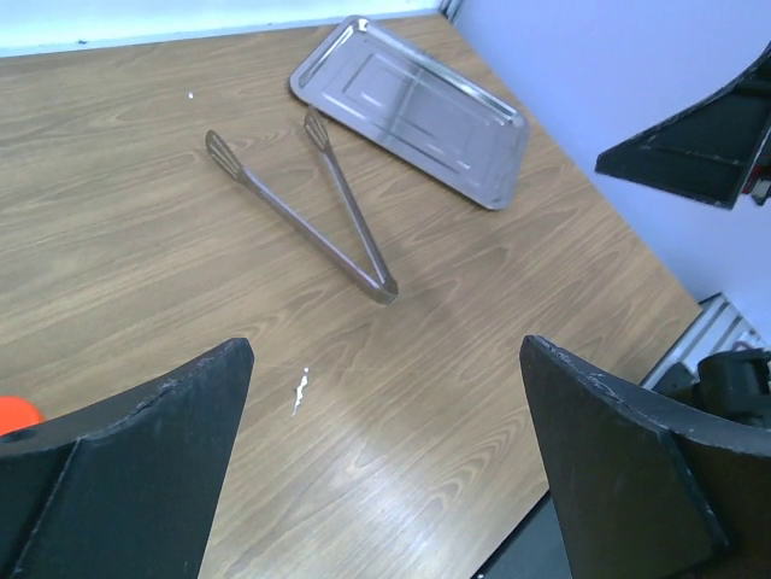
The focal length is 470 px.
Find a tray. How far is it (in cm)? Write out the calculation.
Location: (376, 83)
Edges: (316, 49), (518, 167)
Size in pixels = sqrt((518 - 316)^2 + (167 - 49)^2) = 234 px
Real size: about 34.8 cm
Depth = focal length * real size / size in pixels = 470 * 34.8 / 234 = 69.9 cm
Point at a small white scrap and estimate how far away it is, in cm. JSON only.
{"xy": [304, 380], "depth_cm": 45.1}
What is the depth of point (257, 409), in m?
0.422
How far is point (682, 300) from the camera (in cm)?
73.9
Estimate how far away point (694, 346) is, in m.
0.690
